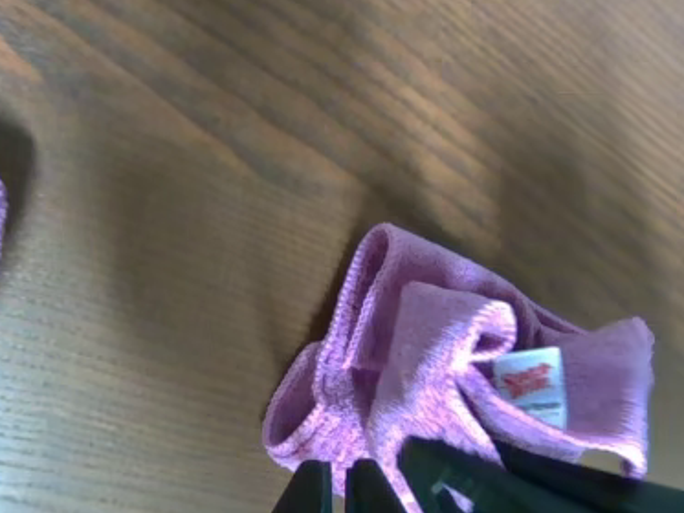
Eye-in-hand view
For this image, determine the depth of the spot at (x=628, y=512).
14.8cm
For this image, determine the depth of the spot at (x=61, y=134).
19.2cm
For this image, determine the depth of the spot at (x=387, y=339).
21.2cm
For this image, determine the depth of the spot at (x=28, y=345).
19.0cm
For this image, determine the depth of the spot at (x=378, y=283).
21.6cm
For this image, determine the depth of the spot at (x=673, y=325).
35.8cm
